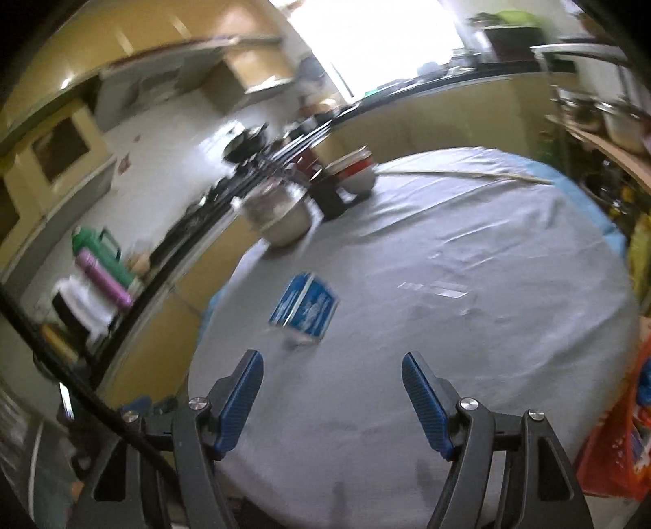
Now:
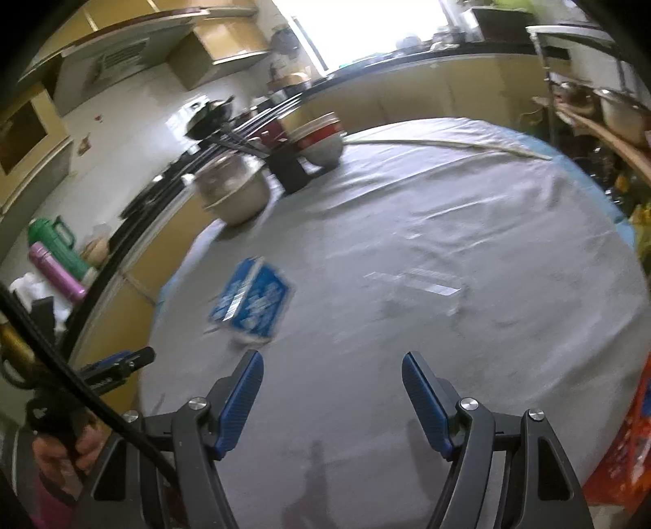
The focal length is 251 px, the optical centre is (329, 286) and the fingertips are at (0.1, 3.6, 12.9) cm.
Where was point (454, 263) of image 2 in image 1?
[467, 276]
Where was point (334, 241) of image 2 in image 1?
[371, 262]
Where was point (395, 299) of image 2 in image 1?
[421, 304]
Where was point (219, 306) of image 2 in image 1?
[277, 312]
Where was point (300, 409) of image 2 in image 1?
[344, 390]
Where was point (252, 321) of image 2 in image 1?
[306, 324]
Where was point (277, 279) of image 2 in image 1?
[325, 291]
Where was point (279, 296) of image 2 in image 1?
[327, 304]
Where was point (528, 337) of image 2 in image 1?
[522, 330]
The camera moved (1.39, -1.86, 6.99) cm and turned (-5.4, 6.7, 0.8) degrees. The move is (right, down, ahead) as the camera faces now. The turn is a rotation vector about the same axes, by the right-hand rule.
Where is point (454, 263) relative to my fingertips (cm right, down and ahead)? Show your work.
Same point in image 1: (467, 276)
Lens distortion: too large to triangulate
Depth by eye ≈ 22.4 cm
Right of the camera ≈ 12.4 cm
Down from the camera ≈ -2.3 cm
From the fingertips = (right, down, depth) - fingertips = (12.4, -2.3, 22.4) - (0.1, 3.6, 12.9) = (12.3, -5.9, 9.5) cm
If I closed now, would that point be between the fingertips? no
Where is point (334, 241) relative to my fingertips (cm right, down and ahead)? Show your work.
Same point in image 1: (371, 262)
Lens distortion: small
With the camera's turn undone = (371, 262) rotated by (5.4, -6.7, -0.8) degrees = (341, 238)
Disparity in x = 341 - 334 = 7 px, too small to triangulate
Depth by eye ≈ 33.1 cm
Right of the camera = (x - centre x) × depth / focal length = (334 - 329) × 33.1 / 251 = 0.7 cm
Down from the camera = (y - centre y) × depth / focal length = (241 - 286) × 33.1 / 251 = -5.9 cm
From the fingertips = (right, down, depth) - fingertips = (0.7, -5.9, 33.1) - (0.1, 3.6, 12.9) = (0.6, -9.5, 20.2) cm
If I closed now, would that point be between the fingertips? no
